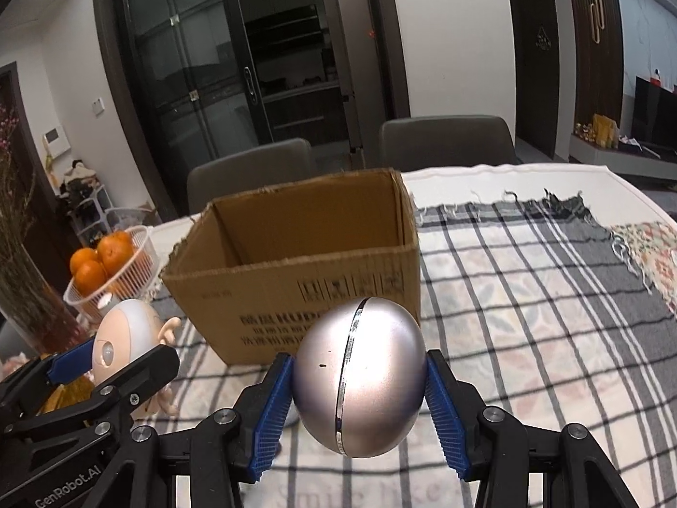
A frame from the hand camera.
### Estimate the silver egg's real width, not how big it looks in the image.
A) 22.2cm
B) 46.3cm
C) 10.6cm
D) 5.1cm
D

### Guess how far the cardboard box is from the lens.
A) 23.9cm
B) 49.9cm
A

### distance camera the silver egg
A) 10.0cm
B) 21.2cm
A

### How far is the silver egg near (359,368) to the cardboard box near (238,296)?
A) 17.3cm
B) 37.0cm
A

